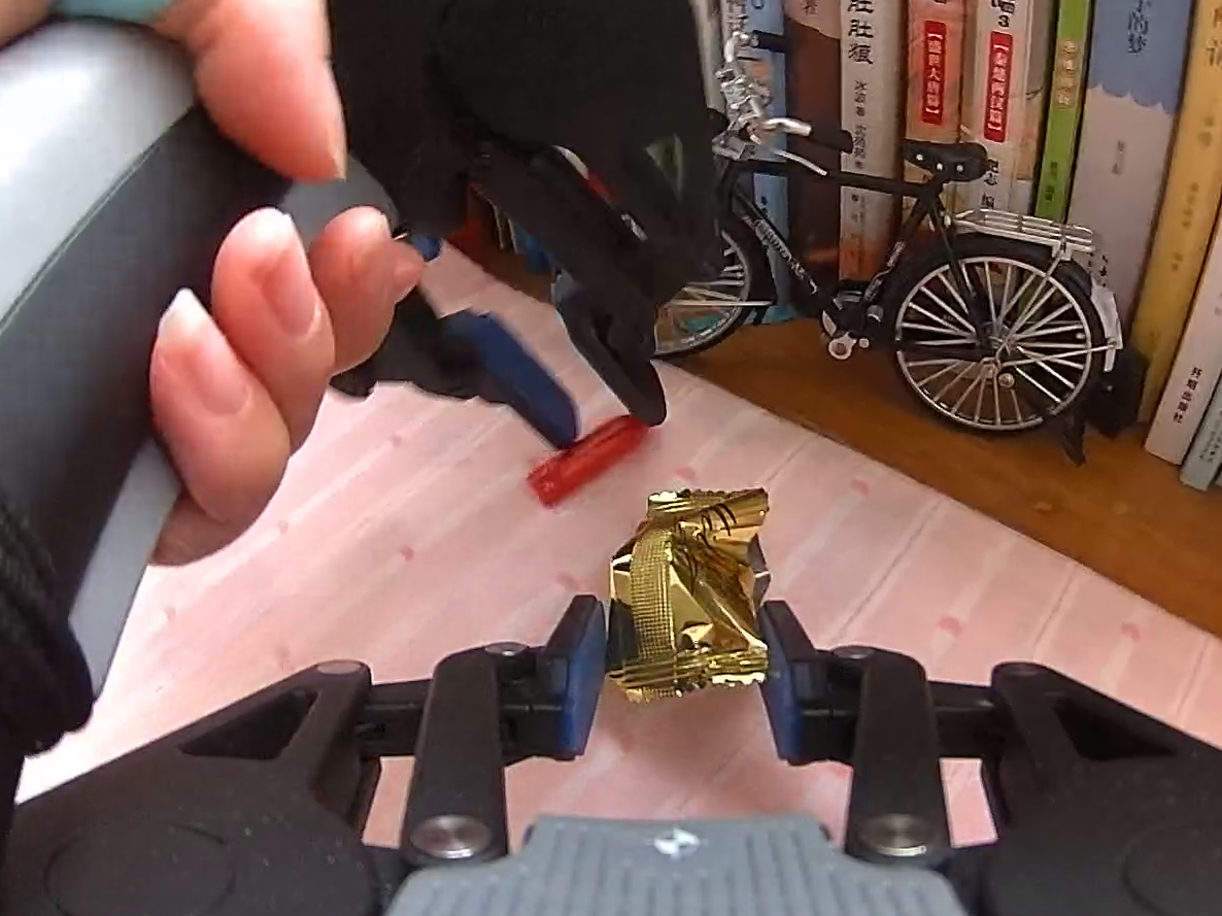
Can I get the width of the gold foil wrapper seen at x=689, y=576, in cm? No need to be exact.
3 cm wide.

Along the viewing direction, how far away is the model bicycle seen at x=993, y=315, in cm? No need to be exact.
Roughly 21 cm.

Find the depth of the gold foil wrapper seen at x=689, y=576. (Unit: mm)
Depth: 144 mm.

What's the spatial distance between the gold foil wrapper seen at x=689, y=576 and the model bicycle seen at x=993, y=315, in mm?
130 mm

